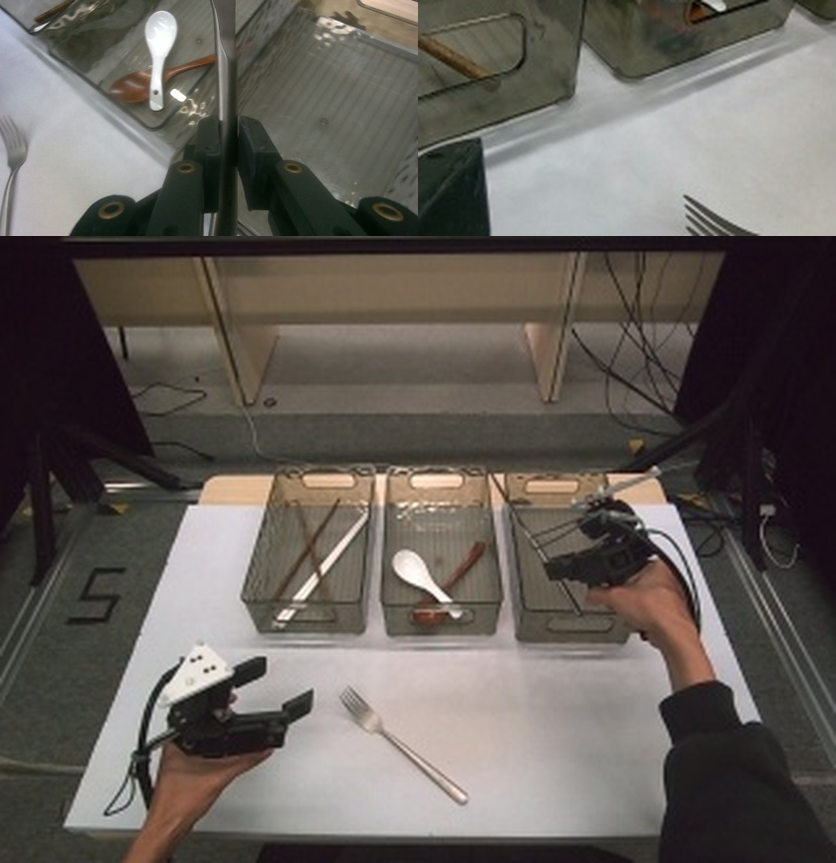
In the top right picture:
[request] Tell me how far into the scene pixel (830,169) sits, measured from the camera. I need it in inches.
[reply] Estimated at 10.0in.
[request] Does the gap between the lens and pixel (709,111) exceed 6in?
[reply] Yes.
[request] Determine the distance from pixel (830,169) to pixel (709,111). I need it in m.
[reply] I'd say 0.071m.
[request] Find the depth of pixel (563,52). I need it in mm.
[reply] Estimated at 234mm.
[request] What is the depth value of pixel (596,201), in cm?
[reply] The camera is 21.6cm from pixel (596,201).
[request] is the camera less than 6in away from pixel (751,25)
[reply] No.
